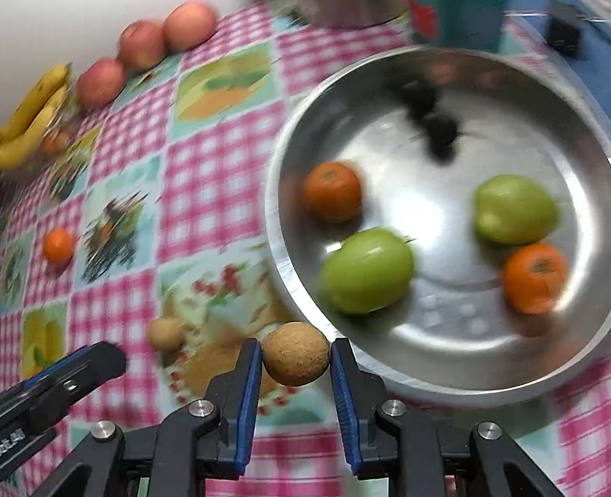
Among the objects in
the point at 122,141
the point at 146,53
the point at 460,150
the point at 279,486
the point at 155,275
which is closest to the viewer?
the point at 279,486

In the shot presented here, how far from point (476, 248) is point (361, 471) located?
0.149 m

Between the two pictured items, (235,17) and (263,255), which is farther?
(235,17)

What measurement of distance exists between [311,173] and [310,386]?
0.125 metres

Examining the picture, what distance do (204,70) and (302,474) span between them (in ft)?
1.266

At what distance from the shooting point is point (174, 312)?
0.212 meters

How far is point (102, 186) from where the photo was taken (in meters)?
0.296

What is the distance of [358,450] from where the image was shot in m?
0.063

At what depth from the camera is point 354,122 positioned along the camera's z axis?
0.711ft

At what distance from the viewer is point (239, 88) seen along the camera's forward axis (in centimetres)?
27.9

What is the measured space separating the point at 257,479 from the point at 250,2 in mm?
535

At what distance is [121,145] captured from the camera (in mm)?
309

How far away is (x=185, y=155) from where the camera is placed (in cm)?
26.7

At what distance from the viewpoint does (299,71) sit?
265 millimetres

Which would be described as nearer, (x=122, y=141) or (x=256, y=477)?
(x=256, y=477)

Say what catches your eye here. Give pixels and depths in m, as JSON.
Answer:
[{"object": "round tan fruit", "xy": [295, 359], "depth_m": 0.110}]

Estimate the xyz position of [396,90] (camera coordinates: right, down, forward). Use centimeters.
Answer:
(6.8, -11.8, 21.2)

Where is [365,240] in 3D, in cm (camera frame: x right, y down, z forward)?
(2.9, -0.4, 15.5)
